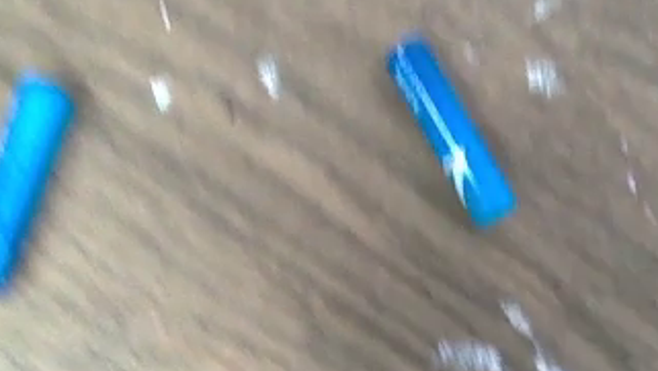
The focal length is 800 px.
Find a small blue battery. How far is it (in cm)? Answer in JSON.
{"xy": [433, 101], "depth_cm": 17.3}
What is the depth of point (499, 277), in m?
0.18
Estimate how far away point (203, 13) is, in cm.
17.5
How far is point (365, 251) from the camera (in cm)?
17.8
